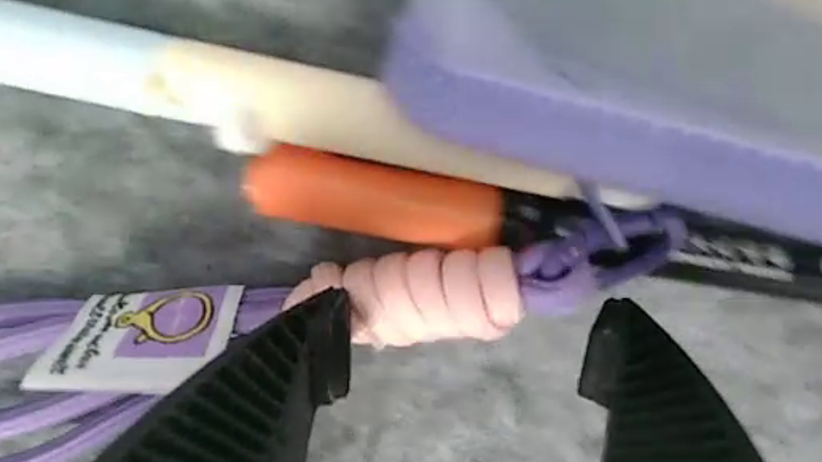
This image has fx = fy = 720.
Operator: What's the actual width across the orange-tipped pen? Tell me briefly.
Robot: Something like 13 mm.
Operator: What is the real-world size of the orange-tipped pen at its longest? Answer in a sentence.
Robot: I'd put the orange-tipped pen at 45 mm.
Operator: What's the range from the camera to the pink coil? Answer in a sentence.
Robot: The pink coil sits about 125 mm away.
Operator: How far from the camera would you say the orange-tipped pen is? Tell me briefly.
Robot: Roughly 123 mm from the viewpoint.
